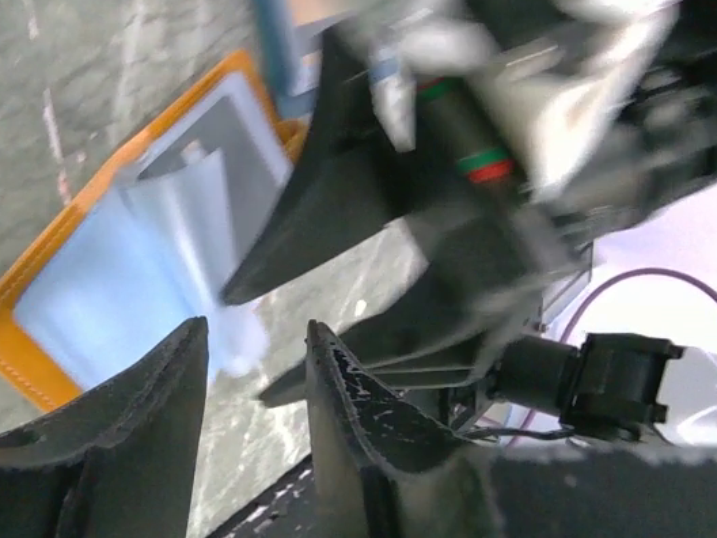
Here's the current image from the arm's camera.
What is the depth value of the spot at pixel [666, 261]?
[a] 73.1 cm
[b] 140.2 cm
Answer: [a]
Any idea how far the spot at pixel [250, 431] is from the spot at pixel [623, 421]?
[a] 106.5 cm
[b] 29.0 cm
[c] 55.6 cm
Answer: [b]
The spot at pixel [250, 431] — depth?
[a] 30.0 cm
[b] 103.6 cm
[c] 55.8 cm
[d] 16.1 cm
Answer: [a]
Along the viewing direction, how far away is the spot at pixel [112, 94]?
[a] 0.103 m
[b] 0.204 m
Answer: [b]
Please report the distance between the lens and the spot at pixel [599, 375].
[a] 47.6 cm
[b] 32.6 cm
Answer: [a]
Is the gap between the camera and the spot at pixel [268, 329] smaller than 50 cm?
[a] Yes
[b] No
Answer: [a]
